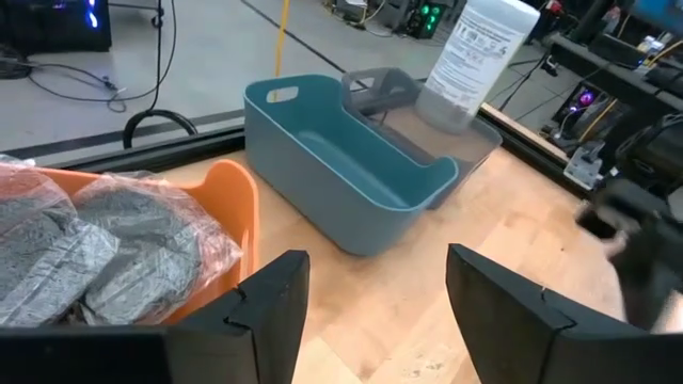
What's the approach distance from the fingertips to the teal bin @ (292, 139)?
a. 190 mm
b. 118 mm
a. 190 mm

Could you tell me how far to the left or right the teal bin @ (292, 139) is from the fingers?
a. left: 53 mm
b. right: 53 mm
a. left: 53 mm

